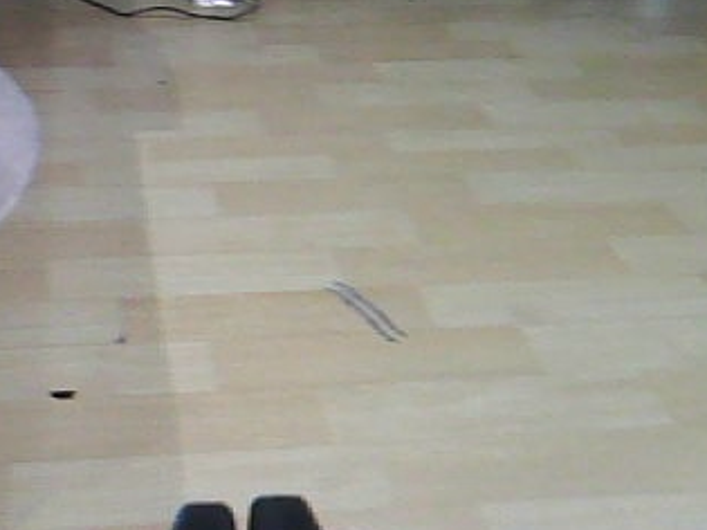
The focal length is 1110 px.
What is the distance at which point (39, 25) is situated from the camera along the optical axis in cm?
258.3

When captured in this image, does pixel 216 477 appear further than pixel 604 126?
No

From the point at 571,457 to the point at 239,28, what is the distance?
157.9cm

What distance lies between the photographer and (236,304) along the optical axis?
1.689 m

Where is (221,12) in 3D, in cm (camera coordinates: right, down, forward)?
(-32.9, -62.8, 276.7)

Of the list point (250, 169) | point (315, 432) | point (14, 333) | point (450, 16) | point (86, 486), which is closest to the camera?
point (86, 486)

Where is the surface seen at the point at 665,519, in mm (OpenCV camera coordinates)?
(372, 307, 1381)

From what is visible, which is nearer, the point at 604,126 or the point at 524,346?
the point at 524,346

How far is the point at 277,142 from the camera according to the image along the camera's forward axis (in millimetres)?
2177

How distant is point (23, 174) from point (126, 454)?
0.774 meters

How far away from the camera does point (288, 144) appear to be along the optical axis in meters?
2.171

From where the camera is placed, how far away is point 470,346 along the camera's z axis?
65.07 inches

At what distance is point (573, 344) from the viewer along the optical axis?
1679 millimetres

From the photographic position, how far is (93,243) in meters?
1.806

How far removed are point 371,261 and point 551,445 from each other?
49.1 cm

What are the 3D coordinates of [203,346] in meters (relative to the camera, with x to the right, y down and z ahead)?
(-0.217, 0.119, 1.593)

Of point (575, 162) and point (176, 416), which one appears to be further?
point (575, 162)

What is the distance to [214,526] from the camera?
121 millimetres

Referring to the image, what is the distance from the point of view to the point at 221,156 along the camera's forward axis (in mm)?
2110

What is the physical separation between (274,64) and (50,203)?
79.0 cm

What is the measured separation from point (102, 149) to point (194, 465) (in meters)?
0.905

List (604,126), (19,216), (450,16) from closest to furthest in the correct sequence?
(19,216) < (604,126) < (450,16)

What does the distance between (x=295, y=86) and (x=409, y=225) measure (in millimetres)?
602
